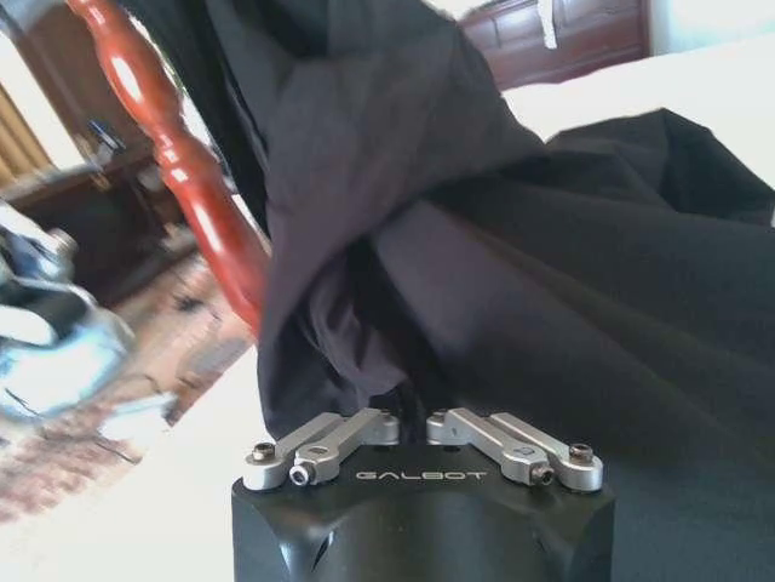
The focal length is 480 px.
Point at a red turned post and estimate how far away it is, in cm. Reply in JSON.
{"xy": [183, 170], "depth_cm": 70.5}
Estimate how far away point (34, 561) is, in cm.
126.8
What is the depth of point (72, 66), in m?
3.98
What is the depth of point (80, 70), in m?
4.04
